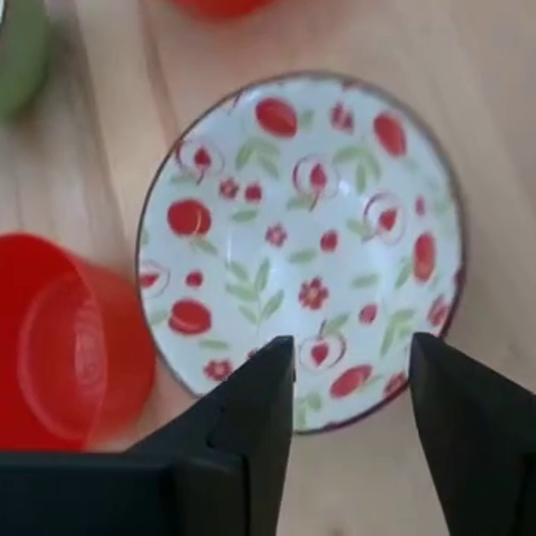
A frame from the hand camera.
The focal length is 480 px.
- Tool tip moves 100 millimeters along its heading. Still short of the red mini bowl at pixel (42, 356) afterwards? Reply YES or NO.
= YES
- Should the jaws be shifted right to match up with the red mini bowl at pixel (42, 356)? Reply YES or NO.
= NO
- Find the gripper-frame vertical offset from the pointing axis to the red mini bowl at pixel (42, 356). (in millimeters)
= 82 down
